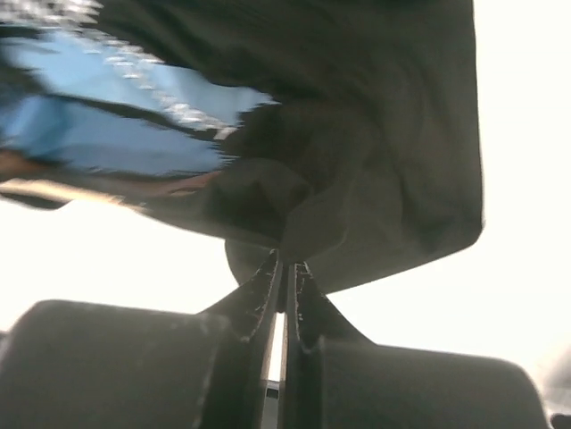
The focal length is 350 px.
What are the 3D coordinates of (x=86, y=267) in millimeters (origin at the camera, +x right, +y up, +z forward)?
(-216, -38, 353)

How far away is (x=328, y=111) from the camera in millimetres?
263

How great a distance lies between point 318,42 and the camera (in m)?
0.235

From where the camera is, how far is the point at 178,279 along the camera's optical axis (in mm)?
347

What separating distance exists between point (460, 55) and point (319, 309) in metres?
0.229

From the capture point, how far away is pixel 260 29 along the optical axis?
233 mm

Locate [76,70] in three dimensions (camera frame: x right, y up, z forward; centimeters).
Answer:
(-16.9, 12.7, 25.7)

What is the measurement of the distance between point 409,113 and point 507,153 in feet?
0.246

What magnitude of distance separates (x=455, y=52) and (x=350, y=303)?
22.3 cm

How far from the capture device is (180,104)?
0.268 m

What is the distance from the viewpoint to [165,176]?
28.8cm

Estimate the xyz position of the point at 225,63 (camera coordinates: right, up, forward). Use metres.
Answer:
(-0.049, 0.125, 0.248)

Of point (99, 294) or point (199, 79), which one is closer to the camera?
point (199, 79)

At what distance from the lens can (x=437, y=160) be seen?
27.0cm

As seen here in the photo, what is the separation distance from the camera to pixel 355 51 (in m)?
0.238

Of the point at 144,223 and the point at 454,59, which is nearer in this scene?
the point at 454,59

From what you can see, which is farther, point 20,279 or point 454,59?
point 20,279

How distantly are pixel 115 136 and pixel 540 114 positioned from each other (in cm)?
32.4

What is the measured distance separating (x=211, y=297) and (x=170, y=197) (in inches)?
4.69

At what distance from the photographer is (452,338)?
32.7cm

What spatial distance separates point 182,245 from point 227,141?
11.2 cm
